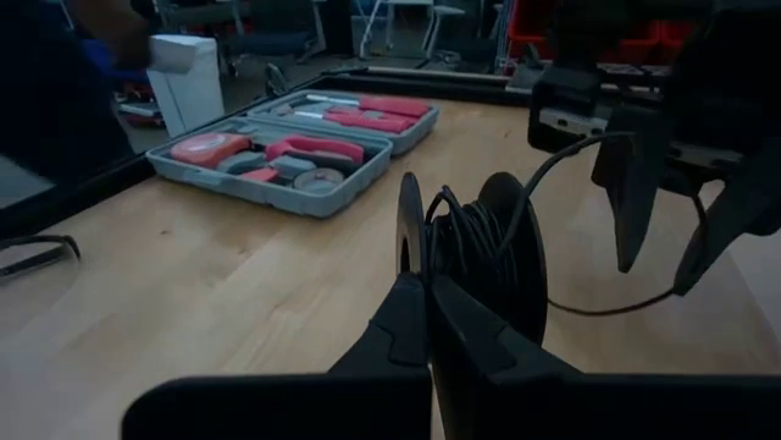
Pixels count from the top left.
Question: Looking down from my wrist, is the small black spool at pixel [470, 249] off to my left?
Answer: No.

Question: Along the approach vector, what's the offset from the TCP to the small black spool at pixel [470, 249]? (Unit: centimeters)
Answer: About 1.8 centimeters.

